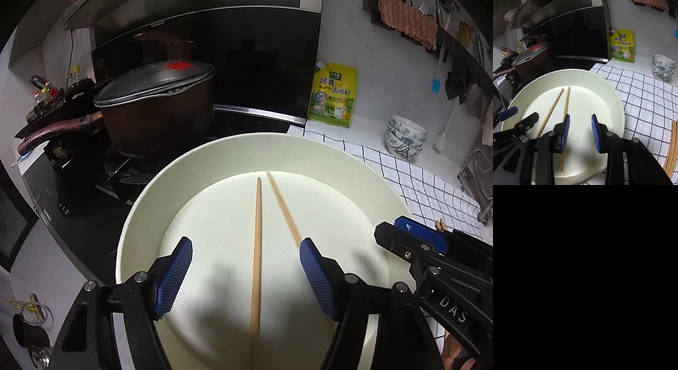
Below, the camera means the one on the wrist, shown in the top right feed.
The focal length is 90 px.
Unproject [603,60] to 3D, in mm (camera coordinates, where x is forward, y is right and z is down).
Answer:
(434, 94, -170)

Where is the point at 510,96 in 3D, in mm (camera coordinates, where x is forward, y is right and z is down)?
(361, -426, 15)

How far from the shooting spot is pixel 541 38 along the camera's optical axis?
0.935 feet

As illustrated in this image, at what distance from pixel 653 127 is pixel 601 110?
0.506 feet

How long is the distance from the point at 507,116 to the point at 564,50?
1.719 feet

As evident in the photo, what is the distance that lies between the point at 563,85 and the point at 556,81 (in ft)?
0.091

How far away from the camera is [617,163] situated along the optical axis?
0.137 feet

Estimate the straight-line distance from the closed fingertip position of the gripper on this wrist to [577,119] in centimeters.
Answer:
7.2

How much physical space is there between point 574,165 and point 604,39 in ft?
1.535

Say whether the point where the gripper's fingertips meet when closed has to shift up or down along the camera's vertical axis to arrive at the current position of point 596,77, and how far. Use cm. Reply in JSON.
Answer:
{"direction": "up", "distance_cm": 8.0}

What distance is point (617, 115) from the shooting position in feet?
0.487

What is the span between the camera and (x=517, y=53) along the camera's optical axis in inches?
14.36

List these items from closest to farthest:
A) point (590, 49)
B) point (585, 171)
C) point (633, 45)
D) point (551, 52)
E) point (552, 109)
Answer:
point (585, 171), point (552, 109), point (551, 52), point (633, 45), point (590, 49)

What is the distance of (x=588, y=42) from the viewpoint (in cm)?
40.8

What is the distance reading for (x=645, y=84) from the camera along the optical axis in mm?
267

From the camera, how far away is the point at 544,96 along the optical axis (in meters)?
0.266

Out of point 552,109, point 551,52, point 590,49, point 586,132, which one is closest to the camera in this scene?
point 586,132

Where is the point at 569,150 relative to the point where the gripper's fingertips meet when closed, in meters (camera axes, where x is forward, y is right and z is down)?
(0.019, -0.025, 0.073)

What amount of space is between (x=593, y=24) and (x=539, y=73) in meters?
0.327

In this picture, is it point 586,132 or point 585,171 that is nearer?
point 585,171

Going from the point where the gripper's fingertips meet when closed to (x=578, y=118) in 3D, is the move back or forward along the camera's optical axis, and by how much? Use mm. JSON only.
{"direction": "forward", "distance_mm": 70}

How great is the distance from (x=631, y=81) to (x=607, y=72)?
106mm

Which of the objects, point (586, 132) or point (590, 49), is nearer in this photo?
point (586, 132)

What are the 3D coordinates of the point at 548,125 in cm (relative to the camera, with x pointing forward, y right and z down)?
(19.1, -9.1, 8.1)

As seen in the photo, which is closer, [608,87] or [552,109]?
[608,87]

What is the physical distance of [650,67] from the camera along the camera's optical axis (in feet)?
1.168

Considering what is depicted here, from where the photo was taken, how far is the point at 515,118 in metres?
0.191
